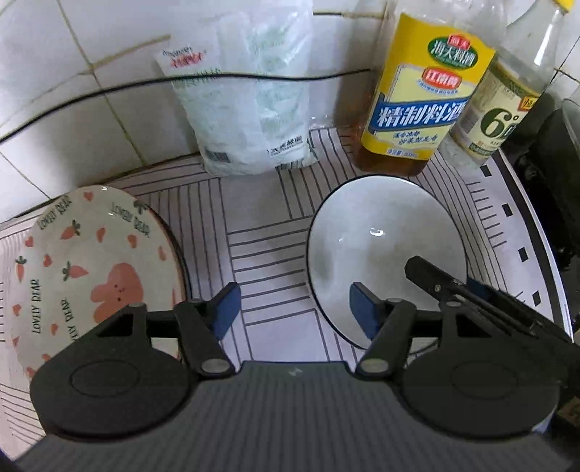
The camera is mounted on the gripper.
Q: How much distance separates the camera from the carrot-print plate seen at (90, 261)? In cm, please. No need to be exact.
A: 19 cm
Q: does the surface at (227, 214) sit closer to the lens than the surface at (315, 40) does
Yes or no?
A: No
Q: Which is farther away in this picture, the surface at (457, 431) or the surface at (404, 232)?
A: The surface at (404, 232)
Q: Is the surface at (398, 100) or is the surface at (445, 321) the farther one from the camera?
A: The surface at (398, 100)
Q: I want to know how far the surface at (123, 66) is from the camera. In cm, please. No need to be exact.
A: 15 cm
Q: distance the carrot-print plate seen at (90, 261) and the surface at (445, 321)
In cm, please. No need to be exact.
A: 25 cm
